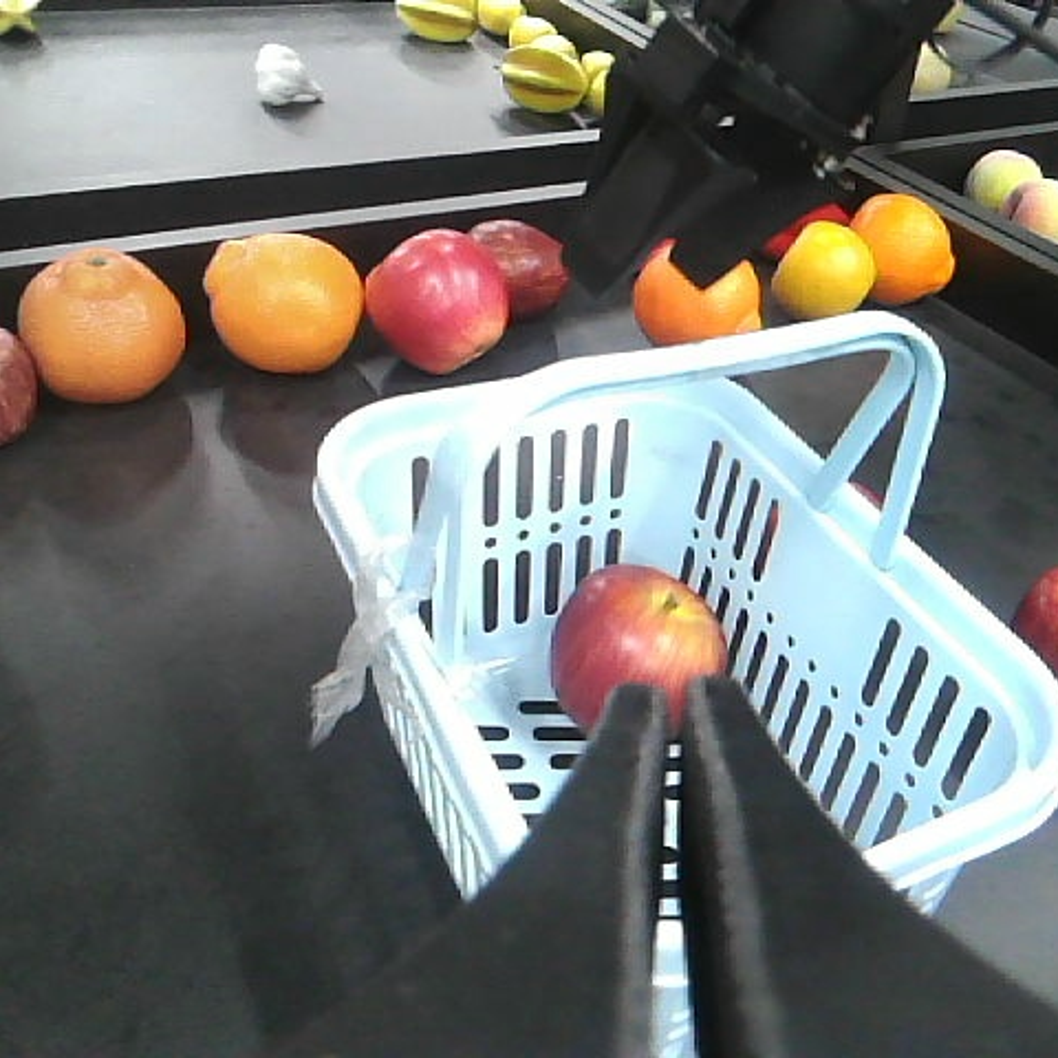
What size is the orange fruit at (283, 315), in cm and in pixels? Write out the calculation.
Real size ≈ 8.9 cm
Edges: (283, 234), (283, 373)
Apparent size = 373 − 234 = 139 px
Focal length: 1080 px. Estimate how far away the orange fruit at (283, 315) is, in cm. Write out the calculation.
Depth = focal length × real size / apparent size = 1080 × 8.9 / 139 = 69.2 cm
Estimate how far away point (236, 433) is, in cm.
67.7
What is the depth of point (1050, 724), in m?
0.35
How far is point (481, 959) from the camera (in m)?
0.07
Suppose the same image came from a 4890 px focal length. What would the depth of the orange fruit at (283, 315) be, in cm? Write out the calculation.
Depth = focal length × real size / apparent size = 4890 × 8.9 / 139 = 313.1 cm
